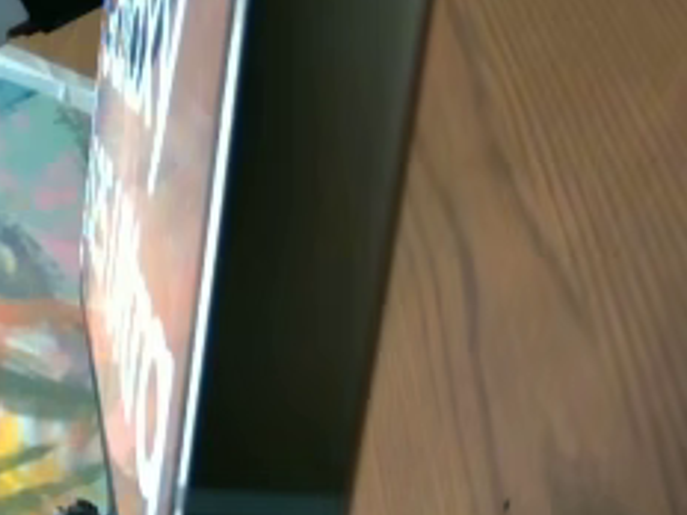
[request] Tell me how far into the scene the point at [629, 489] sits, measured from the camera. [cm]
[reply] The camera sees the point at [629, 489] at a depth of 39.5 centimeters.
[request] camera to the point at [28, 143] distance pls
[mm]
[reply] Looking through the camera, the point at [28, 143] is about 886 millimeters away.
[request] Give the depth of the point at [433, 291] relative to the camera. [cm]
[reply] From the lens, the point at [433, 291] is about 54.8 centimeters away.
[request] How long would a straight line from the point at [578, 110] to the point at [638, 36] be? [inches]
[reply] Straight-line distance, the point at [578, 110] to the point at [638, 36]: 1.6 inches.
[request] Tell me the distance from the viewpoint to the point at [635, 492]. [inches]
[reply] The camera is separated from the point at [635, 492] by 15.4 inches.
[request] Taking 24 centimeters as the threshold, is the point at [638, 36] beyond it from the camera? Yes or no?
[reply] Yes
